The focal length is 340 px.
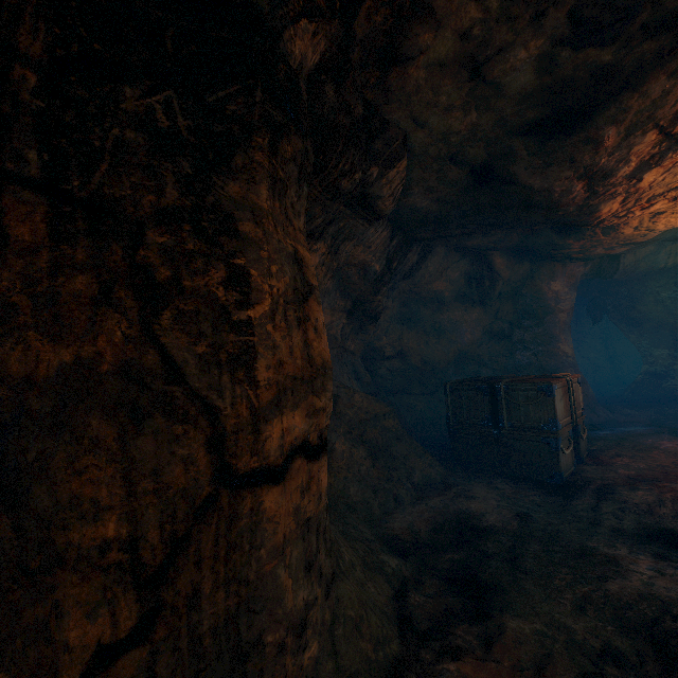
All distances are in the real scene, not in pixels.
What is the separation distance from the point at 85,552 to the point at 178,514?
1.31 feet

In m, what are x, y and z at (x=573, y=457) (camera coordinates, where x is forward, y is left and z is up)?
(6.33, -4.38, -2.21)

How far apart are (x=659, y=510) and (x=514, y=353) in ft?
23.7

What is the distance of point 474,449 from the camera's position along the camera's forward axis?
6.84 m

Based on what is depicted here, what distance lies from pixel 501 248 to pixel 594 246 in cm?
209

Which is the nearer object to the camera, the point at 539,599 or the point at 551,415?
the point at 539,599

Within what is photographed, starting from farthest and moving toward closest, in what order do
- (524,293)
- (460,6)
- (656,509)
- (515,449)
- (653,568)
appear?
(524,293)
(515,449)
(656,509)
(653,568)
(460,6)

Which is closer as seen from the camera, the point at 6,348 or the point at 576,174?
the point at 6,348

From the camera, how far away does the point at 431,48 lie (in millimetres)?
3191

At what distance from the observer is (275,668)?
1788 mm

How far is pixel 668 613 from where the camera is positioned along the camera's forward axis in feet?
8.87

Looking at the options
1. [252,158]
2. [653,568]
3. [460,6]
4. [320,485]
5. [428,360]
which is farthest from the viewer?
[428,360]

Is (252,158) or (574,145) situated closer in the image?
(252,158)

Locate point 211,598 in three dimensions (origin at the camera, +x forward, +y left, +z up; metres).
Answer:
(1.64, 0.62, -1.25)

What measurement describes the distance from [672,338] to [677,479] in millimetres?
10689

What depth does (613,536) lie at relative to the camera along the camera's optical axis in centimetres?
404

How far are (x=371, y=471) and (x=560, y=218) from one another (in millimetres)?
5464

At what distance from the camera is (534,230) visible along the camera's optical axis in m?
8.05

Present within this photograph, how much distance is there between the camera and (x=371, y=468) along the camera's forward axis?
5.55m

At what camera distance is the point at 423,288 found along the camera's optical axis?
9.71 meters

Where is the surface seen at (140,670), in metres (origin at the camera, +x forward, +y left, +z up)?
(1.44, 0.84, -1.40)

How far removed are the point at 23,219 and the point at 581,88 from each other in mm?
5269

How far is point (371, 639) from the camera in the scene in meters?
2.46
